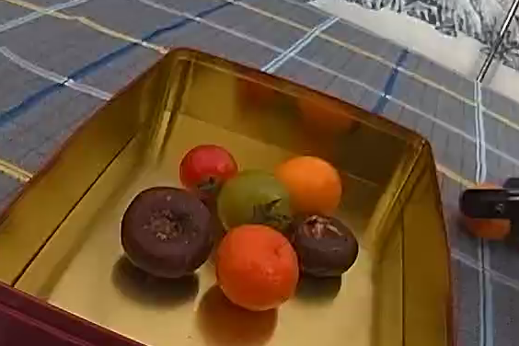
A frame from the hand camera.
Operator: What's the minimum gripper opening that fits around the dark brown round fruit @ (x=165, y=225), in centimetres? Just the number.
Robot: 4.1
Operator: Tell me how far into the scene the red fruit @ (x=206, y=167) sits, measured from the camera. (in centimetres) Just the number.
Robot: 29.4
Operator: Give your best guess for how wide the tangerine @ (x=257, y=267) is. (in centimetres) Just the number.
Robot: 3.6
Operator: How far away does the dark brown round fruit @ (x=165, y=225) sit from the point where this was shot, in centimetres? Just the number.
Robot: 24.7
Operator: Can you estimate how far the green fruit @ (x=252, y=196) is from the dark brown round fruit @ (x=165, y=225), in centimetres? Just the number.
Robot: 5.0
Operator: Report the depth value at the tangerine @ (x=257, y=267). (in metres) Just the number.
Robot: 0.241
